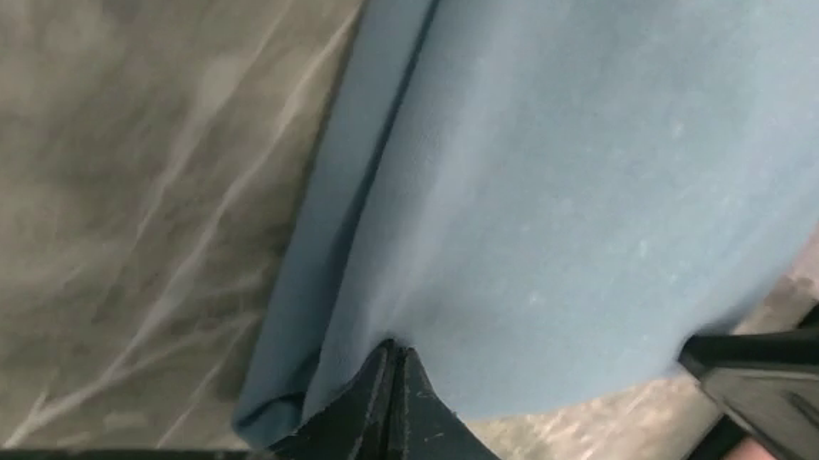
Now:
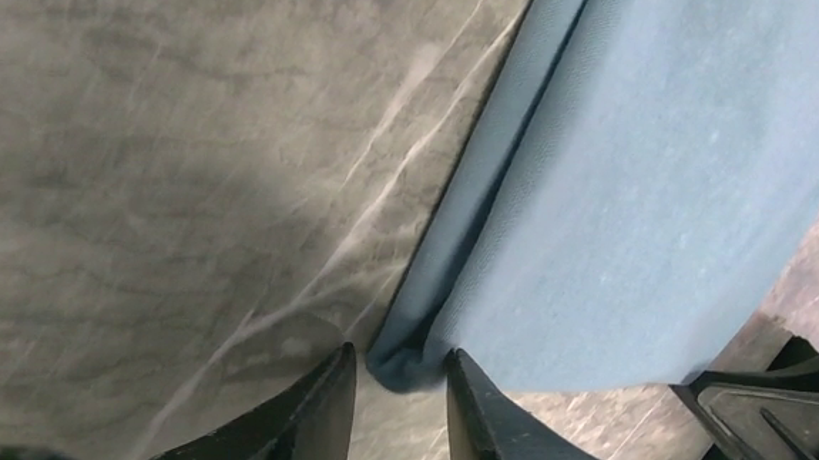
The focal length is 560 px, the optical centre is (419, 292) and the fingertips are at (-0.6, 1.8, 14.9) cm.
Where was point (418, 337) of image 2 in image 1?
[295, 389]
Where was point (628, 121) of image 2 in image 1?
[542, 125]
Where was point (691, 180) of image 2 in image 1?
[650, 182]
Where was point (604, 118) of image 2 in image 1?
[499, 125]
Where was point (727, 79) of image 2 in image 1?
[686, 58]
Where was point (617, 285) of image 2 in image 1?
[554, 305]
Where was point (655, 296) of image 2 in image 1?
[610, 312]
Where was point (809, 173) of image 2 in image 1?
out of view
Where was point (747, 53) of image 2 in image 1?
[711, 22]
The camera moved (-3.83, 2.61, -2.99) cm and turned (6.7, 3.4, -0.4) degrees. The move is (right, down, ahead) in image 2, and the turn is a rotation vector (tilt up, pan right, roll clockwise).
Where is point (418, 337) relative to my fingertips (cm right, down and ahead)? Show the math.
Same point in image 1: (295, 389)
Lens distortion: small
Without the rotation = (295, 389) rotated by (-6.7, -3.4, 0.4) degrees = (255, 459)
Shift in x = 255 - 418 = -163 px
Pixels from centre = 255 - 419 = -164 px
Depth = (focal length * move right - pixels from centre * move ahead) / shift = (560 * (-3.83) - (-164) * (-2.99)) / (-163) = (-2144.8 - 490.36) / (-163) = -2635.16 / (-163) = 16.2 cm
Right of the camera = (x - centre x) * depth / focal length = (418 - 419) * 16.2 / 560 = 0.0 cm
Down from the camera = (y - centre y) * depth / focal length = (337 - 292) * 16.2 / 560 = 1.3 cm
From the fingertips = (right, down, depth) - fingertips = (0.0, 1.3, 16.2) - (-0.6, 1.8, 14.9) = (0.6, -0.5, 1.3) cm
Would closing now pinch that exact spot? maybe
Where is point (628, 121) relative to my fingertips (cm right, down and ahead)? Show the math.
Same point in image 1: (542, 125)
Lens distortion: small
Without the rotation = (542, 125) rotated by (-6.7, -3.4, 0.4) degrees = (506, 196)
Shift in x = 506 - 628 = -122 px
Pixels from centre = 506 - 419 = 87 px
Depth = (focal length * move right - pixels from centre * move ahead) / shift = (560 * (-3.83) - 87 * (-2.99)) / (-122) = (-2144.8 - (-260.13)) / (-122) = -1884.67 / (-122) = 15.4 cm
Right of the camera = (x - centre x) * depth / focal length = (628 - 419) * 15.4 / 560 = 5.7 cm
Down from the camera = (y - centre y) * depth / focal length = (121 - 292) * 15.4 / 560 = -4.7 cm
From the fingertips = (right, down, depth) - fingertips = (5.7, -4.7, 15.4) - (-0.6, 1.8, 14.9) = (6.3, -6.5, 0.5) cm
Would closing now pinch that exact spot? no
